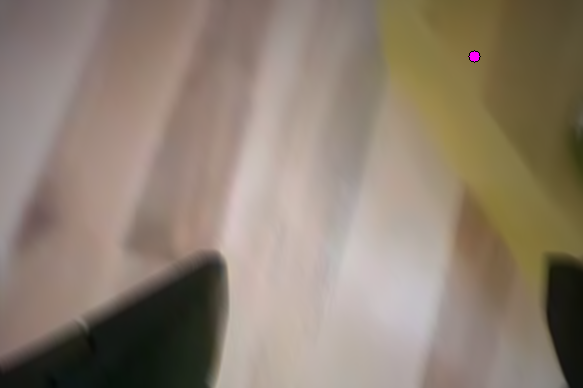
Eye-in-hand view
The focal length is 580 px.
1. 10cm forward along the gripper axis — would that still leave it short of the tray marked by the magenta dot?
yes
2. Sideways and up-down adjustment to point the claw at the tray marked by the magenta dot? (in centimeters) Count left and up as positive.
-5.4, 1.7
